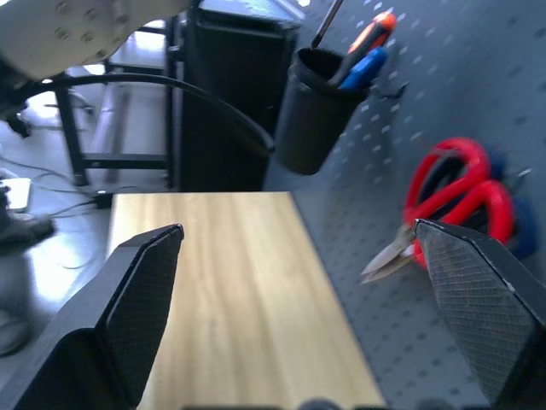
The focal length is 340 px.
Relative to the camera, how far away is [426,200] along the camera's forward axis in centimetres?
25.1

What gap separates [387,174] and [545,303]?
0.962 feet

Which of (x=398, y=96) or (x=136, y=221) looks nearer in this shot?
(x=398, y=96)

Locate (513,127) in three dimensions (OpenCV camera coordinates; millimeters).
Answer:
(163, -52, 221)

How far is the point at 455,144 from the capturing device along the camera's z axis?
219mm

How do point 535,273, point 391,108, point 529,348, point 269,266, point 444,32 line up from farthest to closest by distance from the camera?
point 269,266 → point 391,108 → point 444,32 → point 535,273 → point 529,348

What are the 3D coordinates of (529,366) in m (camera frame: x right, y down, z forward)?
(0.049, 0.030, 0.062)

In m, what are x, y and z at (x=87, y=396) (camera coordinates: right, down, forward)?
(-0.033, 0.035, 0.061)

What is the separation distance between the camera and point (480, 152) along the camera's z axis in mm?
201

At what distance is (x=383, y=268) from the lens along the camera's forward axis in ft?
0.98

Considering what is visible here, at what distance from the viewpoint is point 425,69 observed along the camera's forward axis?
0.963ft

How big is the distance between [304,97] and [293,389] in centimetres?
29.7

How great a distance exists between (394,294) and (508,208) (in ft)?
0.58

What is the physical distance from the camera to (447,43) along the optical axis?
0.890 feet

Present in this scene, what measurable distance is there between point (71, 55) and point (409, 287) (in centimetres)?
32.0

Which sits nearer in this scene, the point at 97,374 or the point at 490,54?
the point at 97,374

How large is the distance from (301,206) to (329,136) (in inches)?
9.21

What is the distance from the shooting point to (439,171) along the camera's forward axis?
0.791 ft

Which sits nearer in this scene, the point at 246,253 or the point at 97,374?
the point at 97,374

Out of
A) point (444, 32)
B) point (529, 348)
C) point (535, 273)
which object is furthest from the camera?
point (444, 32)

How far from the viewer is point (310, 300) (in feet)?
1.45

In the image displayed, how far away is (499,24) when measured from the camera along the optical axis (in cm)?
23.0

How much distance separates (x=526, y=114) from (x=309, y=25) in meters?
0.42
